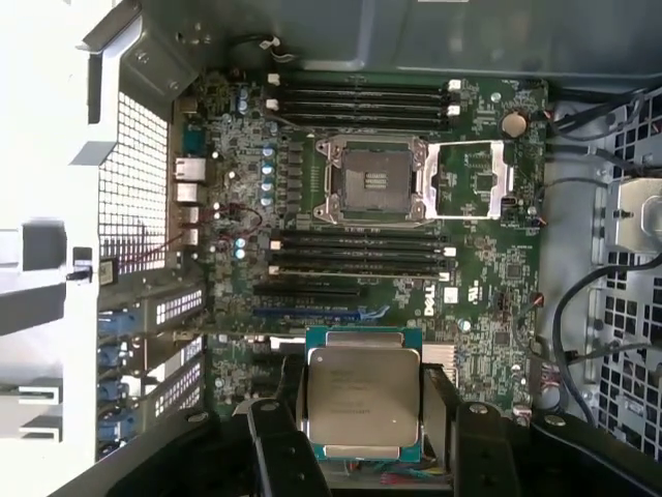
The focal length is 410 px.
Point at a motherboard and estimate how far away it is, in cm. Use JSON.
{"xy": [370, 202], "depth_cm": 34.6}
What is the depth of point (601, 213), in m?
0.36
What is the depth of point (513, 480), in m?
0.08
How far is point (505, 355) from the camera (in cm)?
35.4
